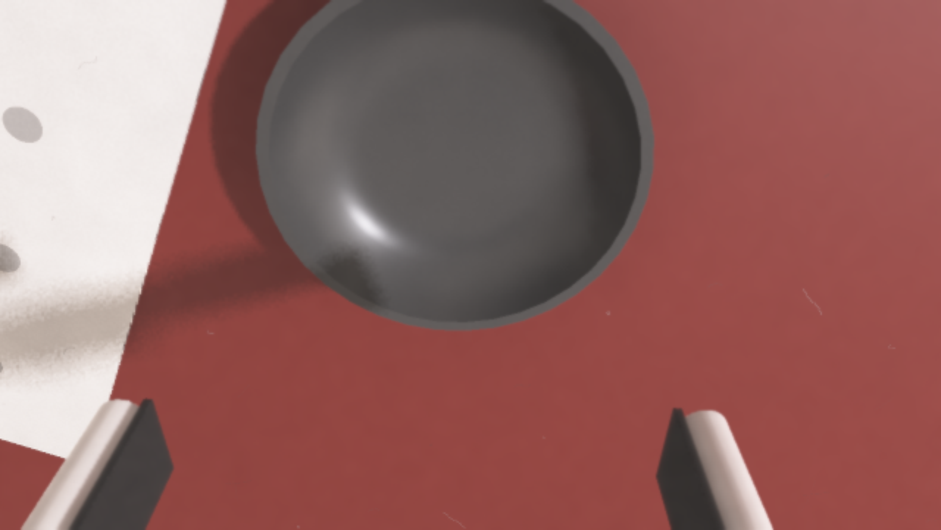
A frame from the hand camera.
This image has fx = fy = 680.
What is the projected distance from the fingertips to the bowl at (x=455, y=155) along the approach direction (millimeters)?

88 millimeters in the pointing direction.

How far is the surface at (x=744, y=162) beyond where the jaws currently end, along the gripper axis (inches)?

Roughly 3.6 inches.

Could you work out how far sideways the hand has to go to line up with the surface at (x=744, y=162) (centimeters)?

Roughly 8.3 centimeters right.

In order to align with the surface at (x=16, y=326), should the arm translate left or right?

From what I can see, left.

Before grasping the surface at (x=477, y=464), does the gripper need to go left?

no

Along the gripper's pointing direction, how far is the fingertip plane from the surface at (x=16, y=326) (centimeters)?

I'd say 9.1 centimeters.

